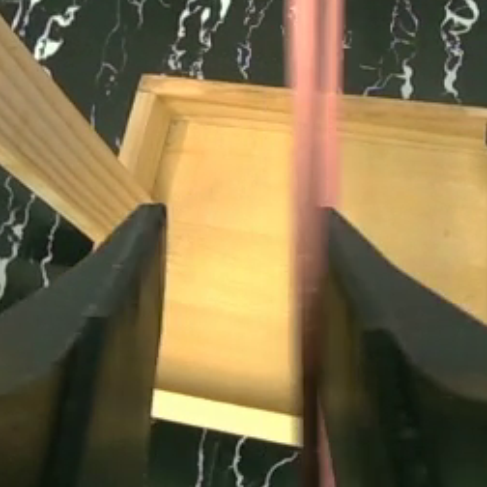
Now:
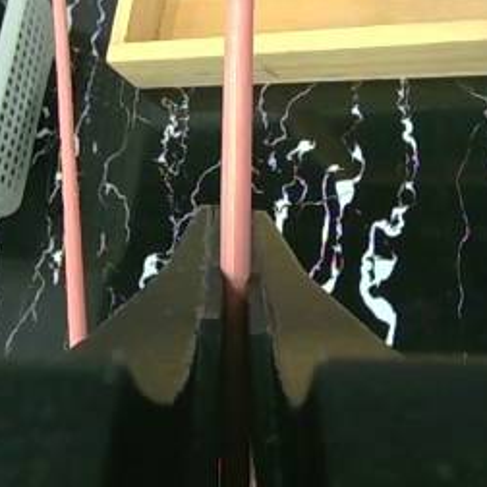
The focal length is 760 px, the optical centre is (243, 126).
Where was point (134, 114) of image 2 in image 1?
hidden
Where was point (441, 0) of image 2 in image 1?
hidden
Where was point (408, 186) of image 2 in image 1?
out of view
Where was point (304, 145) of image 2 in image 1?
out of view
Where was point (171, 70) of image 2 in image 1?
hidden
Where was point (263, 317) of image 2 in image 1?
on the gripper
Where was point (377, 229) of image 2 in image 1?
out of view
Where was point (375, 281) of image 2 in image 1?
out of view
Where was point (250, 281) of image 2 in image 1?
on the gripper
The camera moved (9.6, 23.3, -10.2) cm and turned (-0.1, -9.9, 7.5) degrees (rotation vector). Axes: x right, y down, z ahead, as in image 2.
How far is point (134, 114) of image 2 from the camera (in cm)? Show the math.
Match in image 1: hidden, so can't triangulate
Depth ≈ 63.7 cm
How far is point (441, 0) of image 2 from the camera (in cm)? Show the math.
Match in image 1: hidden, so can't triangulate
Depth ≈ 56.4 cm
